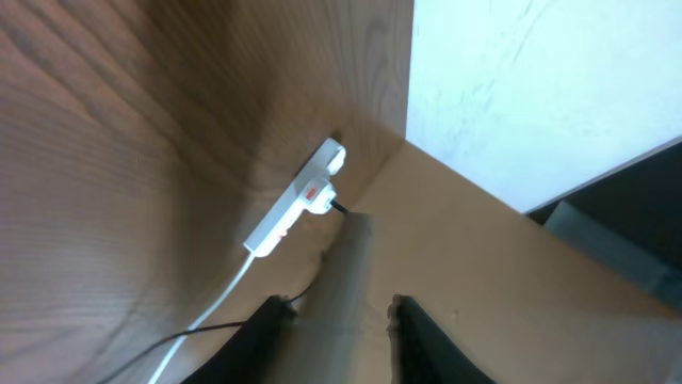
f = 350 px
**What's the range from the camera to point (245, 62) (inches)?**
about 11.1 inches

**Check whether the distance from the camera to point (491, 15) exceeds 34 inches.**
no

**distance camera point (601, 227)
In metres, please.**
about 0.803 metres

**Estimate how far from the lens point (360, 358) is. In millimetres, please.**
about 824 millimetres

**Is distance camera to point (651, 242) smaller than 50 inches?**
yes

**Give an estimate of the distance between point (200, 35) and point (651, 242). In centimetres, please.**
about 91.6 centimetres

